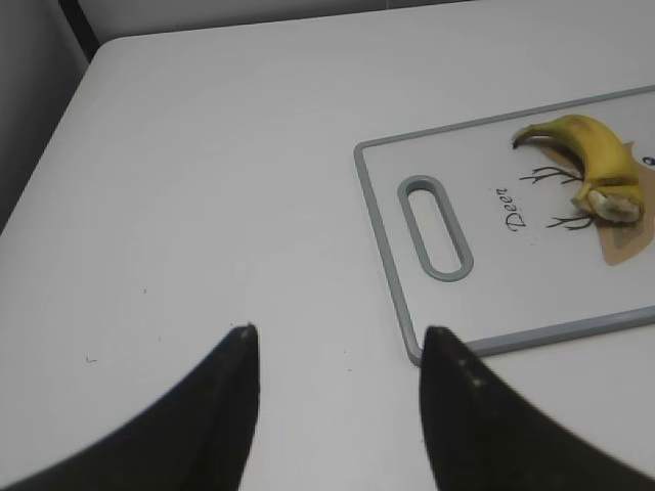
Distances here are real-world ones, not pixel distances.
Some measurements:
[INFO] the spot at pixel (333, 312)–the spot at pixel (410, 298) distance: 6.0 cm
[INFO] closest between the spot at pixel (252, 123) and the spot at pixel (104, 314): the spot at pixel (104, 314)
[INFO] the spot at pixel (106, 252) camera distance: 45.1 cm
